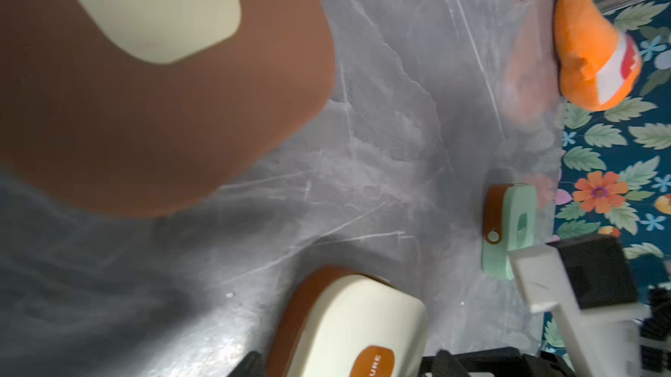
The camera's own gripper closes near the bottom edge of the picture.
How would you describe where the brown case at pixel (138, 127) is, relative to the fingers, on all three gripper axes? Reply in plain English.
That's 58 mm to the left, 78 mm up and 9 mm forward.
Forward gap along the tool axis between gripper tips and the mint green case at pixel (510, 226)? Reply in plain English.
Approx. 194 mm.
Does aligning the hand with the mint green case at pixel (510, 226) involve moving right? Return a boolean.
true
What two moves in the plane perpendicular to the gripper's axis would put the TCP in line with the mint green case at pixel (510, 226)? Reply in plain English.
The alignment correction needed for the mint green case at pixel (510, 226) in the gripper's frame is 180 mm to the right and 50 mm down.
